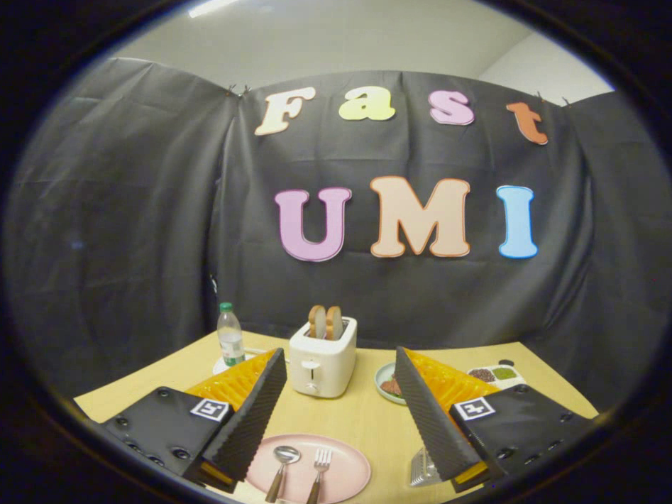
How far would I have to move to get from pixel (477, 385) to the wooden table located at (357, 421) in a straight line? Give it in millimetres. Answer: 409 millimetres
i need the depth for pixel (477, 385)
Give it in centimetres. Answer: 7.8 centimetres
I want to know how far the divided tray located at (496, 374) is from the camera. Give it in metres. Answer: 0.413 metres
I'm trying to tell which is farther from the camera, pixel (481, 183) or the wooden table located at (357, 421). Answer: Pixel (481, 183)
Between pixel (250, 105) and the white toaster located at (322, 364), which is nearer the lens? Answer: The white toaster located at (322, 364)
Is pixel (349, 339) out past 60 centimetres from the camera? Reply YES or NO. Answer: NO
